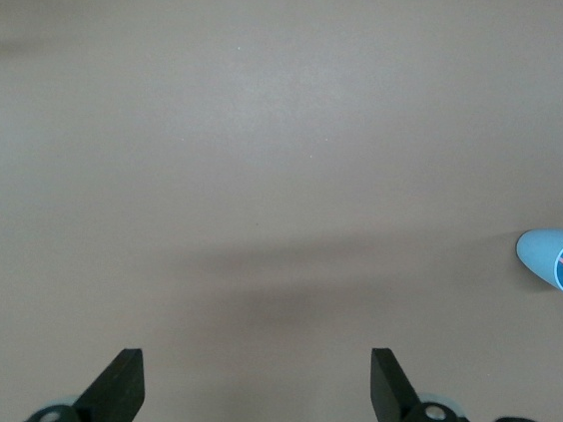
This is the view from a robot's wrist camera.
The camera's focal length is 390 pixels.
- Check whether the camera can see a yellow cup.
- nope
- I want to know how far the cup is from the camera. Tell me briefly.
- Depth: 499 mm.
